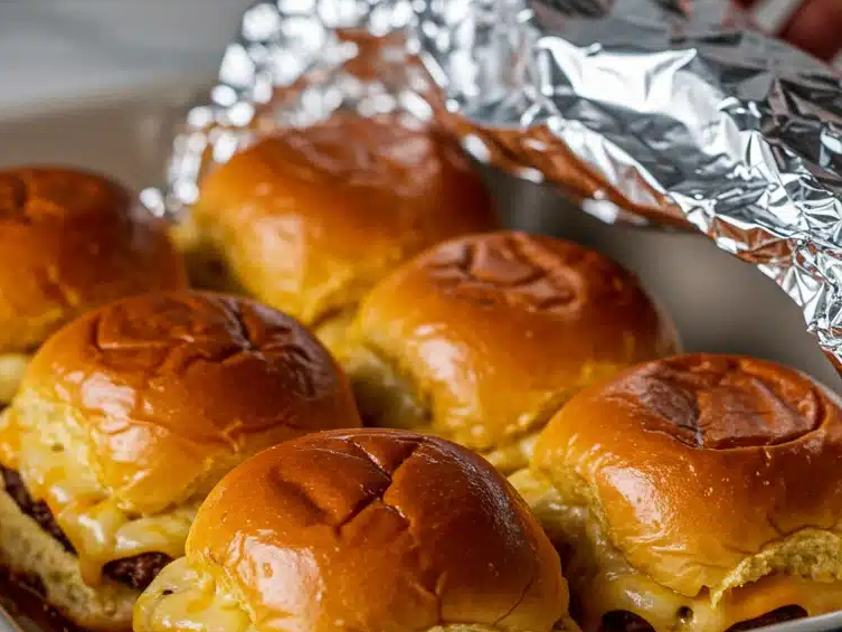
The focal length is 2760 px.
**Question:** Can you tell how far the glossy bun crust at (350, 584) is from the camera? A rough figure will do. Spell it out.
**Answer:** four hundred forty-two millimetres

